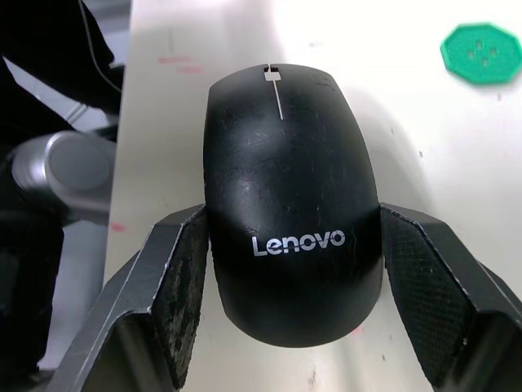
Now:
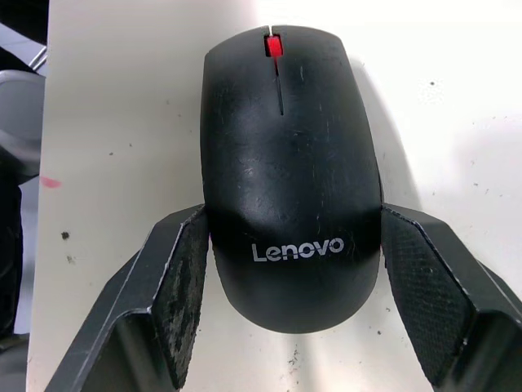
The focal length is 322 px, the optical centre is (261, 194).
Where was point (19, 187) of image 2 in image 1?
[63, 229]
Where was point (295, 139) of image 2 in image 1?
moved
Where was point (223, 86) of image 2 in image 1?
moved
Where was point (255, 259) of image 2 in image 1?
moved
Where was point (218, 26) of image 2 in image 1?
hidden
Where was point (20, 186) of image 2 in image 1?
[63, 229]
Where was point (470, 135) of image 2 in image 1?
[454, 197]
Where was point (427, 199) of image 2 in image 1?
hidden
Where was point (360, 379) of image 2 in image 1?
out of view
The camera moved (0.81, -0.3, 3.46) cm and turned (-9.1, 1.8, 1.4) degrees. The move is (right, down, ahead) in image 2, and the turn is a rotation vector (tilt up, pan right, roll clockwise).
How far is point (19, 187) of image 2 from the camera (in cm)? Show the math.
Match in image 1: (63, 229)
Lens distortion: small
With the camera's turn undone = (63, 229) rotated by (9.1, -1.8, -1.4) degrees = (50, 183)
Disparity in x = 50 - 19 = 31 px
Pixels from centre = 50 - 261 = -211 px
Depth = (focal length * move right - pixels from centre * move ahead) / disparity = (322 * 0.81 - (-211) * 3.46) / 31 = (260.82 - (-730.06)) / 31 = 990.88 / 31 = 32.0 cm
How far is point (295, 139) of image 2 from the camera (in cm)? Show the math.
Match in image 1: it moved, so can't triangulate
Depth ~ 9.2 cm
